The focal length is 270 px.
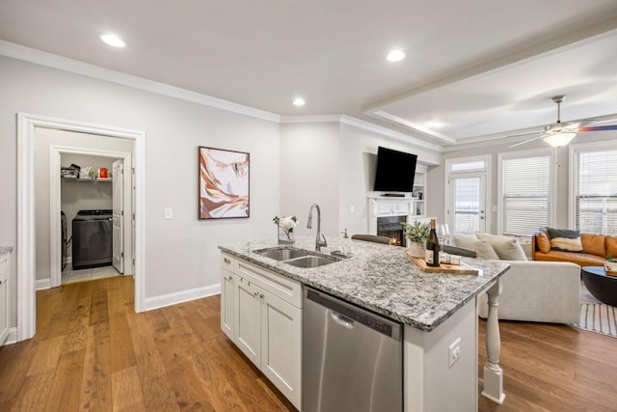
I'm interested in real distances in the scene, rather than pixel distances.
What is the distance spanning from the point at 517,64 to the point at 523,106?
1804 mm

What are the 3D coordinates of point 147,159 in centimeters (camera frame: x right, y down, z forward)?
(-189, -54, 315)

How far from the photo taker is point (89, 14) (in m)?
2.04

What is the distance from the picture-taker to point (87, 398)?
5.80 ft

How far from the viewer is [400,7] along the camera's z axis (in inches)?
76.9

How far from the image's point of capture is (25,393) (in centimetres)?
180

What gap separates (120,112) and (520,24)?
3.89m

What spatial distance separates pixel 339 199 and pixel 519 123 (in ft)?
12.3

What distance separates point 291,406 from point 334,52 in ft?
9.46

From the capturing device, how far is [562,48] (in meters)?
2.36

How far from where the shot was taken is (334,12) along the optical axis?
2.01 metres

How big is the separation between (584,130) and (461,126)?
1.94 metres

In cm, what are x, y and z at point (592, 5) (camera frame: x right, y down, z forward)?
(207, -146, 195)

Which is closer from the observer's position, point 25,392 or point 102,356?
point 25,392

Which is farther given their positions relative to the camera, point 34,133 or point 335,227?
point 335,227

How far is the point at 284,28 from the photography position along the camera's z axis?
220 centimetres

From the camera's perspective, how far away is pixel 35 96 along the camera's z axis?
2523 mm

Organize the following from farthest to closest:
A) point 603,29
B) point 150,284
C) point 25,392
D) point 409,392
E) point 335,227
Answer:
point 335,227, point 150,284, point 603,29, point 25,392, point 409,392

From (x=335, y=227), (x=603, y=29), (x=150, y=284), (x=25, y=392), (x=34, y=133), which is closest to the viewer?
(x=25, y=392)

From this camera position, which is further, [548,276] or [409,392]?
[548,276]

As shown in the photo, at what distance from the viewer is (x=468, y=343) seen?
53.1 inches

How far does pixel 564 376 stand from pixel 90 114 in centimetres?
479

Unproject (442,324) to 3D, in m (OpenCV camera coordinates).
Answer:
(0.57, 0.50, 1.14)
